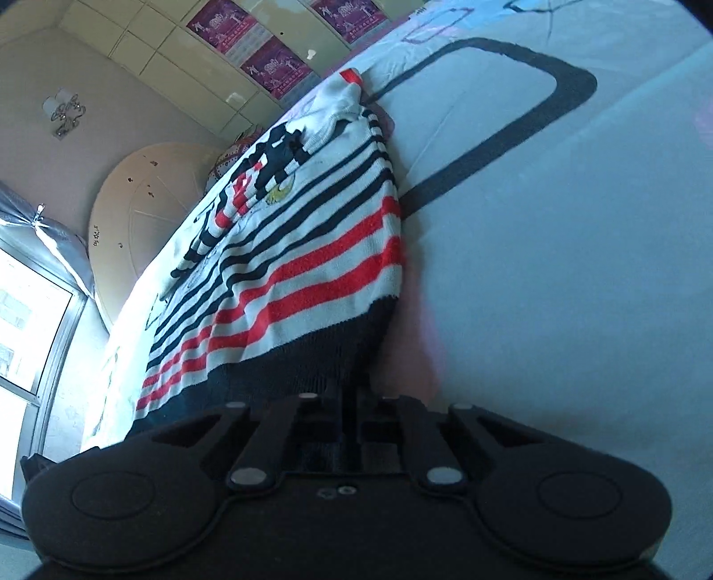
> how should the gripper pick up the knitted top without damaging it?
pinch gently, don't yank the knit
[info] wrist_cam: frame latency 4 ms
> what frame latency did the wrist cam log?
the wrist cam logged a frame latency of 4 ms.
> I need the depth offset of point (x=173, y=231) relative to the hem at (x=311, y=362), please. Round it. Don't use digits.
one hundred forty-three centimetres
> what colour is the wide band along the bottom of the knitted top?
black
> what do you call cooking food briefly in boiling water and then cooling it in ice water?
blanching
> Compute the depth of point (x=349, y=25) in camera coordinates. Round it. Don't use digits.
one hundred eighty-seven centimetres
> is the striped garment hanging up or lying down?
lying down
